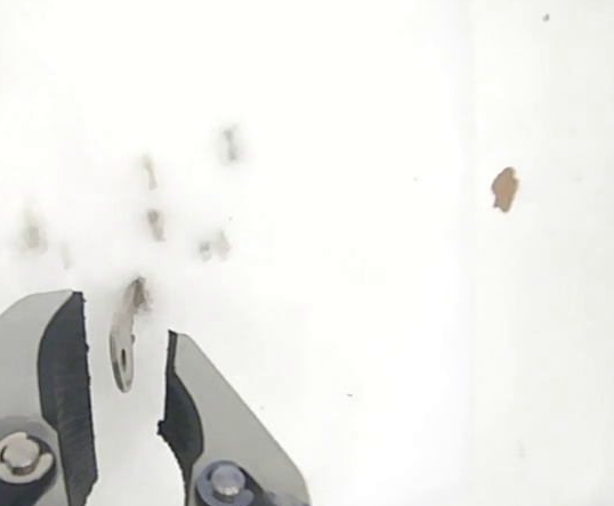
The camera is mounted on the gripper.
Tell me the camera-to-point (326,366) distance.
7.4 in.
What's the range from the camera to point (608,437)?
11.1 in.
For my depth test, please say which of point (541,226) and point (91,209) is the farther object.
Point (541,226).
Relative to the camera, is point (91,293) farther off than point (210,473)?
Yes.
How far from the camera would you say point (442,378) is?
8.5 in.
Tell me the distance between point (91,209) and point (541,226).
6.4 in.
